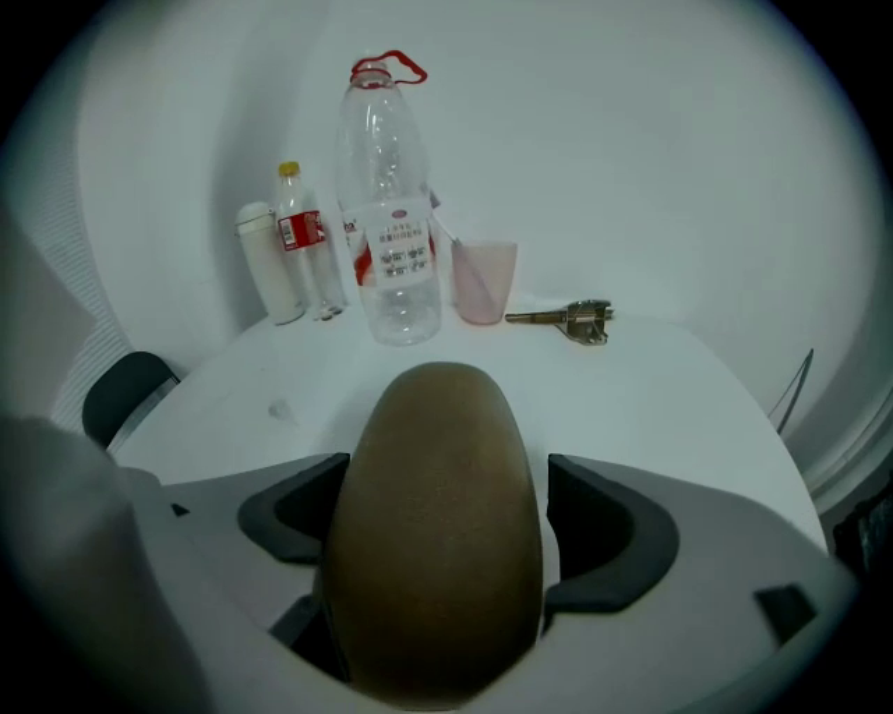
Please work out how wide the pink cup at 482,267 is.
Options: 4.8 centimetres | 9.5 centimetres | 6.8 centimetres
=> 6.8 centimetres
Nearer to camera: the pink cup at 482,267, or the white bottle at 367,168?
Options: the white bottle | the pink cup
=> the white bottle
how far the pink cup at 482,267 from the white bottle at 367,168
Options: 15.2 centimetres | 27.1 centimetres
=> 15.2 centimetres
